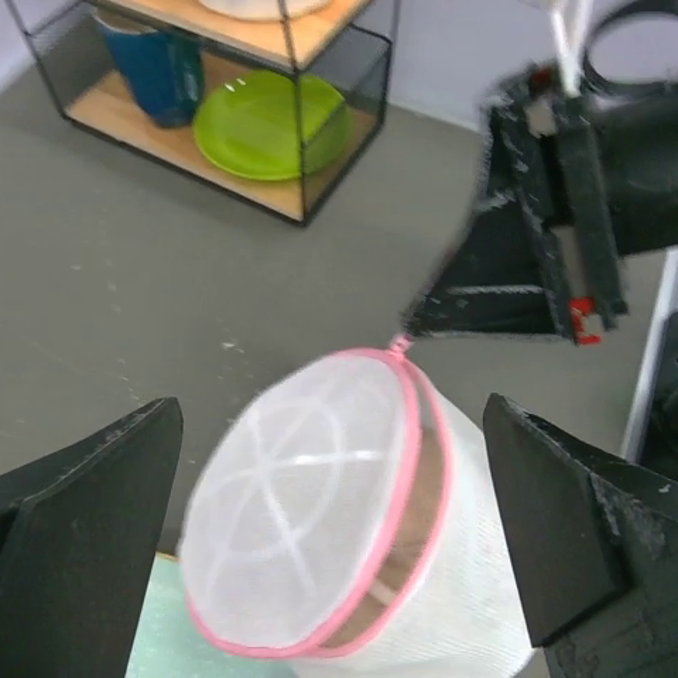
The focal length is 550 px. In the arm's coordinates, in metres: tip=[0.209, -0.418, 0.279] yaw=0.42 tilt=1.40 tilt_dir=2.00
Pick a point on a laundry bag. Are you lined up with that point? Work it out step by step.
Laundry bag: pixel (342, 551)
Spot straight below the gripper: (333, 510)
Offset right in the picture ~ 0.004 m
Offset up in the picture ~ -0.018 m
Picture right, in the arm's axes = (cos(yaw), sin(yaw)) = (cos(0.42), sin(0.42)) = (0.913, 0.408)
Picture up, in the arm's axes = (-sin(yaw), cos(yaw)) = (-0.408, 0.913)
Move = offset right * picture right + offset up * picture up = 0.004 * (0.913, 0.408) + (-0.018) * (-0.408, 0.913) = (0.011, -0.015) m
Goal = tip + move = (0.209, -0.418) + (0.011, -0.015) = (0.220, -0.433) m
Distance to move = sqrt(0.011**2 + (-0.015)**2) = 0.019 m
Lined up (within 0.02 m)? 0.019 < 0.02, so yes
